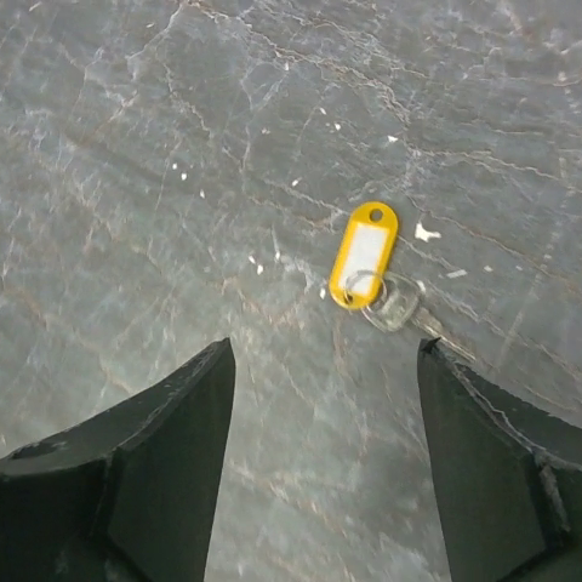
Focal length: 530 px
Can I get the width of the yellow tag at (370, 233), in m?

0.021 metres

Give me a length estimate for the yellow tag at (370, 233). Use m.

0.049 metres

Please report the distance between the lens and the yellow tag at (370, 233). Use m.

0.230 metres

